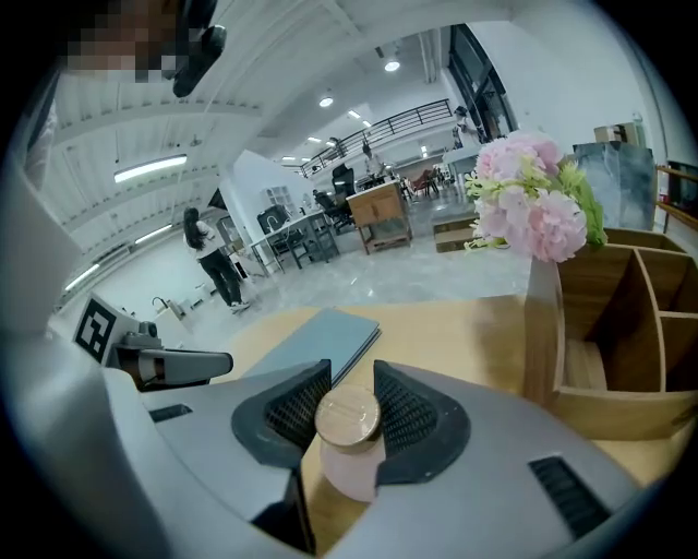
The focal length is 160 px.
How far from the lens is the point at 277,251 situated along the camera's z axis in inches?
131.28

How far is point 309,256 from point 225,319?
178.4 cm

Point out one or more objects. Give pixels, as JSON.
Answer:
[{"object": "round wooden lid", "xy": [346, 417]}, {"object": "small pale pink container", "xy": [351, 466]}]

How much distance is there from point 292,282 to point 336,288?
104.6 cm

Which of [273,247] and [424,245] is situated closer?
[424,245]

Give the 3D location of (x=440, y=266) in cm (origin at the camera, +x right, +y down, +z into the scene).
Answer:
(71.6, -11.4, 124.0)

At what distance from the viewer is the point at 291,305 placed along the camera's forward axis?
1.663m

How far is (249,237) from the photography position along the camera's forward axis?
12.021 ft

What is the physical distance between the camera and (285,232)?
8.660 feet

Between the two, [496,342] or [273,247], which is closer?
[496,342]

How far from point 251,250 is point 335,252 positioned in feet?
6.862

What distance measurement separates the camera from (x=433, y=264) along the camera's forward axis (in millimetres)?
1306

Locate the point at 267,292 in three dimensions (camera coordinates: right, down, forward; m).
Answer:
(-1.325, 0.175, 2.430)

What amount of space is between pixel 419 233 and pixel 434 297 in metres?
1.389

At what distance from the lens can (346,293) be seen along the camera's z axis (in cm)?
144.1

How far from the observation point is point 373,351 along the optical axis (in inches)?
8.54

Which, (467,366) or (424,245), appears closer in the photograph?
(467,366)

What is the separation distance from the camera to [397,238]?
6.289 feet
